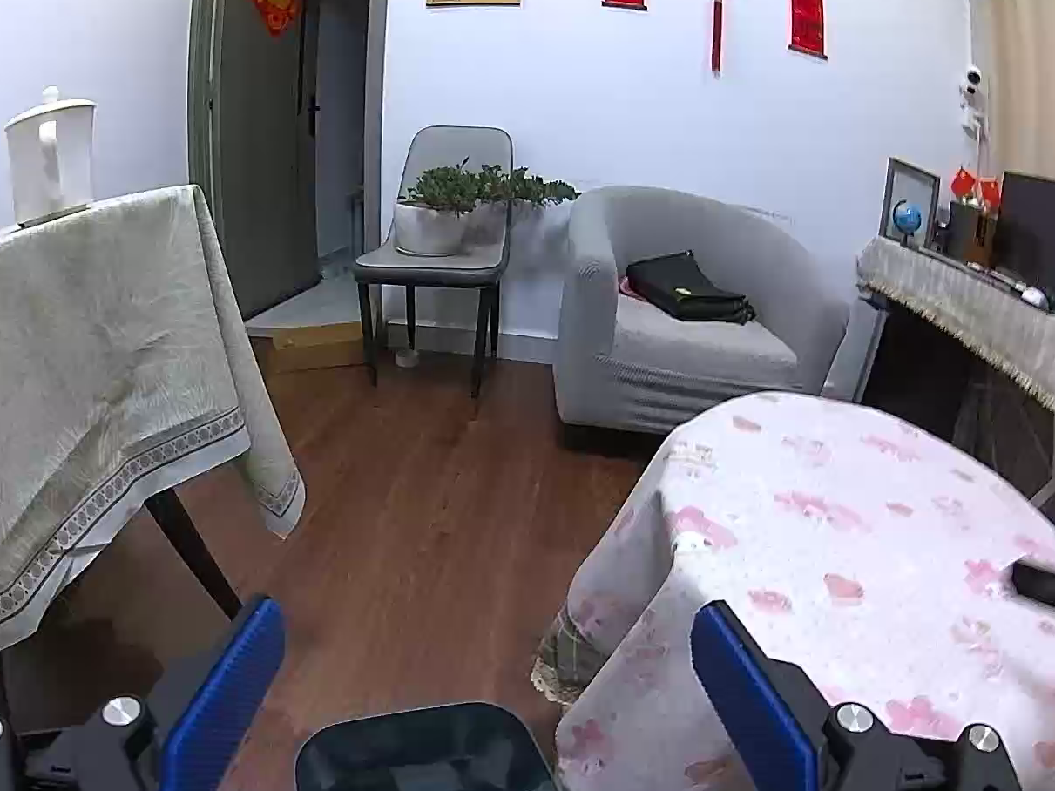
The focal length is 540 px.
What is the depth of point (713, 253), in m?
1.436
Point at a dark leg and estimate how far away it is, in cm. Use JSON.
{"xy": [365, 299], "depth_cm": 145.0}
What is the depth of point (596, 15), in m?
1.243
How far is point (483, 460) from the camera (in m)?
1.356
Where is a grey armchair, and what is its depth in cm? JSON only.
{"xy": [636, 369], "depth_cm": 118.8}
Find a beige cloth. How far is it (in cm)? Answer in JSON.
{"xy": [98, 322], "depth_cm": 35.2}
